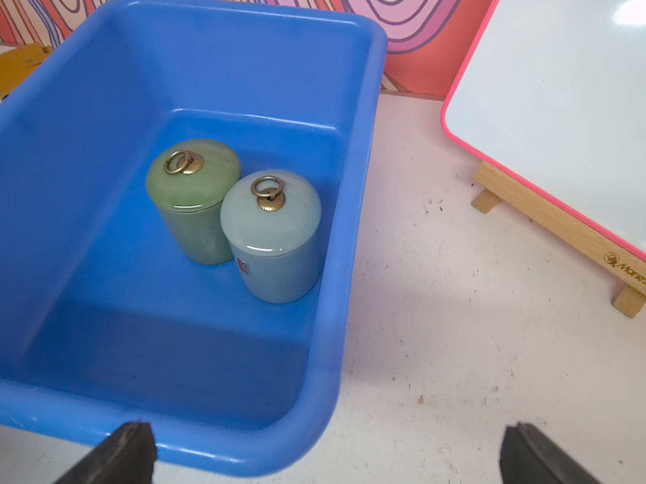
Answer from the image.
- the tea canister at x=271, y=205 camera depth: 27.8 cm.
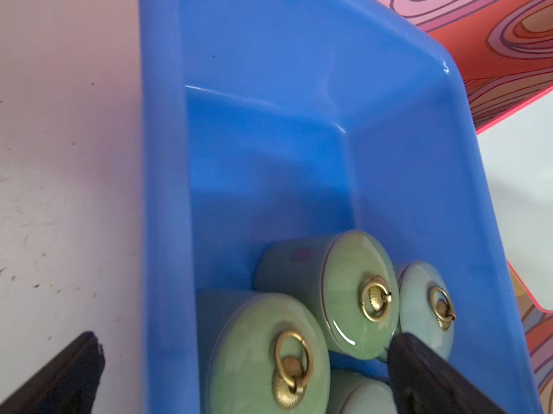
- the blue basket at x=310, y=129 camera depth: 34.4 cm.
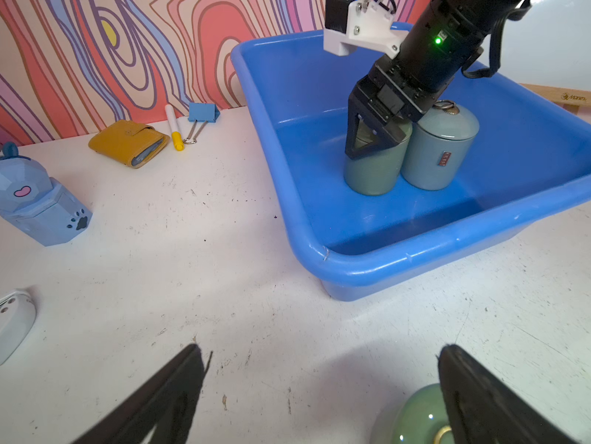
- the green canister at x=446, y=131 camera depth: 29.8 cm.
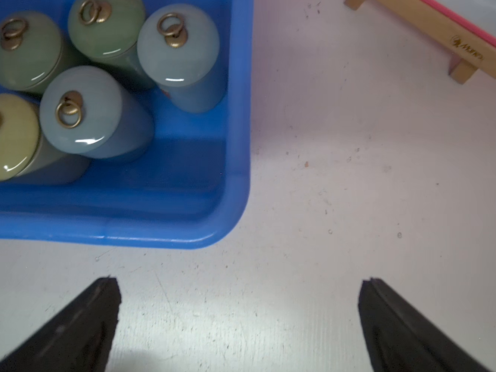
- the wooden stand at x=478, y=55 camera depth: 26.7 cm.
